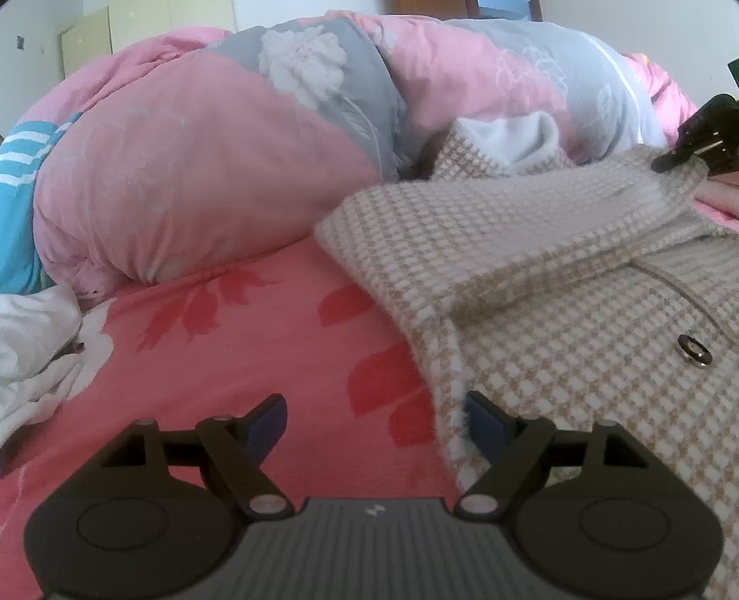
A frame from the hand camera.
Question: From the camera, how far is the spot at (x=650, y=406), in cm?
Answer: approx. 12.3 centimeters

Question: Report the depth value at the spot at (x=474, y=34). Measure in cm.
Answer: approx. 36.4 centimeters

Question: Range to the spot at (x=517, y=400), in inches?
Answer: approx. 5.9 inches

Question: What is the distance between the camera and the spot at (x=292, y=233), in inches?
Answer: approx. 14.1 inches

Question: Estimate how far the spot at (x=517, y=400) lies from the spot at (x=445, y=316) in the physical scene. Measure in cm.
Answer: approx. 6.2 centimeters

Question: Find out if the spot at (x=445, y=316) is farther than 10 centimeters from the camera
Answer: yes

